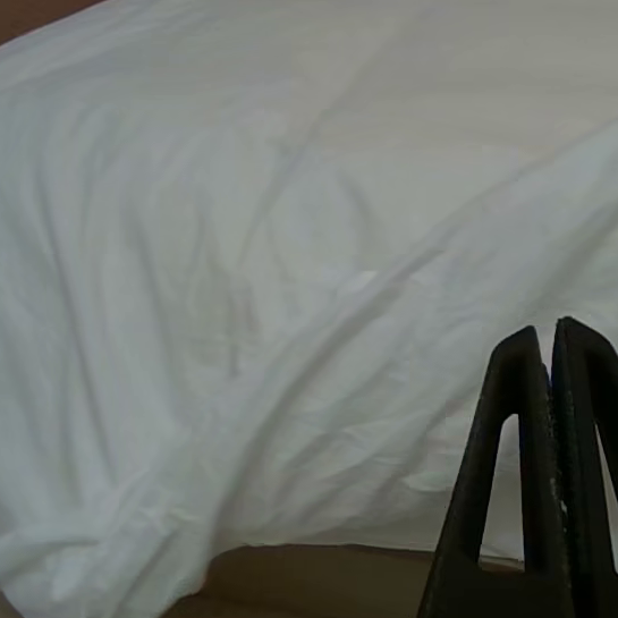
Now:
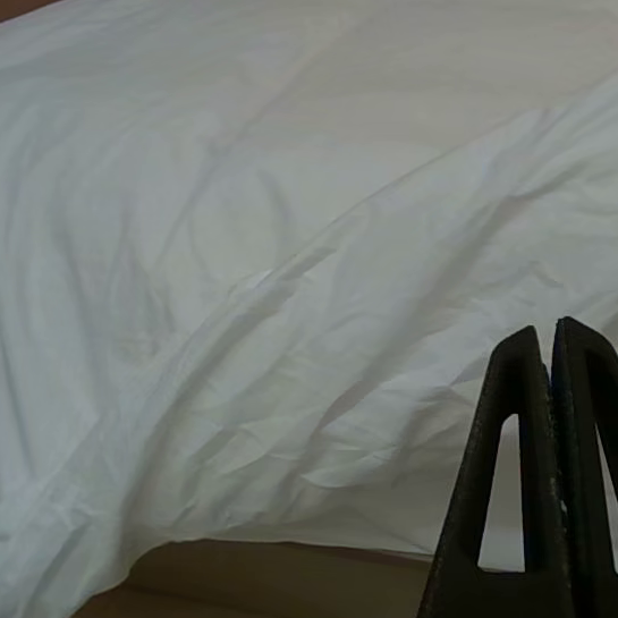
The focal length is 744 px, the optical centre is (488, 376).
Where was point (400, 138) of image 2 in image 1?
[477, 138]
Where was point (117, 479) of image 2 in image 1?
[214, 483]
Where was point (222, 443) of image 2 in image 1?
[323, 447]
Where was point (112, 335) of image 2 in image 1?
[191, 337]
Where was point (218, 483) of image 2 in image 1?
[314, 487]
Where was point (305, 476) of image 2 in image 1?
[405, 480]
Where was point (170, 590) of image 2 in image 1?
[218, 592]
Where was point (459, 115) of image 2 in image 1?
[532, 114]
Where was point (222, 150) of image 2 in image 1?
[296, 150]
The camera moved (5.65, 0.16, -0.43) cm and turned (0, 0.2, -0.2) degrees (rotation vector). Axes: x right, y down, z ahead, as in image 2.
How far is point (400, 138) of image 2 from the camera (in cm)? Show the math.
Same point in image 1: (477, 138)
Lens distortion: small
With the camera's turn undone = (477, 138) rotated by (0, -0.2, 0.2) degrees = (475, 138)
Parallax in x = 475 - 400 = 75 px
Pixels from centre = 475 - 488 = -13 px
Depth = (focal length * move right - pixels from centre * move ahead) / parallax = (744 * 5.65 - (-13) * (-0.43)) / 75 = (4203.6 - 5.59) / 75 = 4198.01 / 75 = 56.0 cm
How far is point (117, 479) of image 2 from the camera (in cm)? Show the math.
Same point in image 1: (214, 483)
Lens distortion: small
With the camera's turn undone = (214, 483) rotated by (0, -0.2, 0.2) degrees = (211, 482)
Parallax in x = 211 - 117 = 94 px
Pixels from centre = 211 - 488 = -277 px
Depth = (focal length * move right - pixels from centre * move ahead) / parallax = (744 * 5.65 - (-277) * (-0.43)) / 94 = (4203.6 - 119.11) / 94 = 4084.49 / 94 = 43.5 cm
